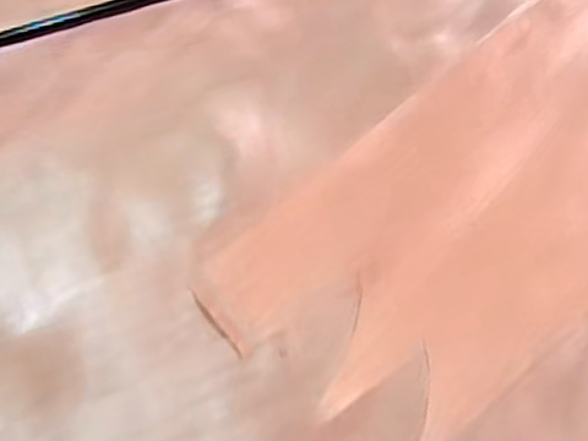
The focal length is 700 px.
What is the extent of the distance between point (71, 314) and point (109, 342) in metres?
0.045

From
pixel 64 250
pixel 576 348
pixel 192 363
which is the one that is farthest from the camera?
pixel 64 250

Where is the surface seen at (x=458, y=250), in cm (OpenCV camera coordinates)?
(14.7, 2.7, 60.2)

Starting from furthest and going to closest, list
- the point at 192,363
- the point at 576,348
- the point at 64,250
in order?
the point at 64,250, the point at 192,363, the point at 576,348

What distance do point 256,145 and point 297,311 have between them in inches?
6.80

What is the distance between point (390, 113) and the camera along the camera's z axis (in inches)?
26.17

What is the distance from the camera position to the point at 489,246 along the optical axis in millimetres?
596

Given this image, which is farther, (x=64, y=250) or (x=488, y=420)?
(x=64, y=250)

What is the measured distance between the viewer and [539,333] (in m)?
0.564

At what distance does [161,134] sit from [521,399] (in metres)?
0.426

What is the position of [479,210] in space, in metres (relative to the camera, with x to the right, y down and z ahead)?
(0.168, -0.009, 0.610)

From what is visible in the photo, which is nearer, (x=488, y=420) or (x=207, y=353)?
(x=488, y=420)

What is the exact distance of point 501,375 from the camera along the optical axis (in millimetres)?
561

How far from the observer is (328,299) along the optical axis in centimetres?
61.4

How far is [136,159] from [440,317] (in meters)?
0.332

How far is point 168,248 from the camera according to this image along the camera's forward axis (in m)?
0.667

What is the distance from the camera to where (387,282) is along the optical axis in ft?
1.994

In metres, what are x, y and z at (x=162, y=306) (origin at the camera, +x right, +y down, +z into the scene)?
(-0.113, 0.077, 0.644)

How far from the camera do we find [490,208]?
0.608 m

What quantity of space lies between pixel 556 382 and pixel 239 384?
26.8 centimetres

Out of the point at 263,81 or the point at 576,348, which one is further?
the point at 263,81

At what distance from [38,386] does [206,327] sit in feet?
0.488

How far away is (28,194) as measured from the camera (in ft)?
2.316
